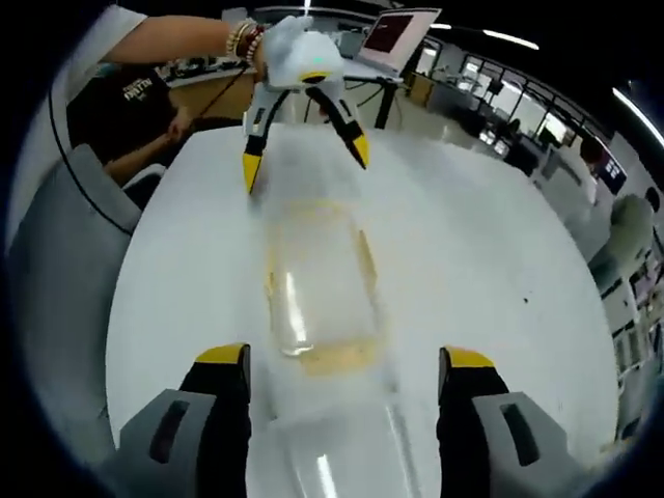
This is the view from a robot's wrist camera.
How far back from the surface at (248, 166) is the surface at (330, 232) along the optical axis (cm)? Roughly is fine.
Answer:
4 centimeters.
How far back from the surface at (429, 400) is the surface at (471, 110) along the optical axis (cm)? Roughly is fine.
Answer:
319 centimeters.
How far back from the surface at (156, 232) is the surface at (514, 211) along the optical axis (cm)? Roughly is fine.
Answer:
20 centimeters.
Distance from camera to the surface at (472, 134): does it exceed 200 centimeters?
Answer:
Yes.
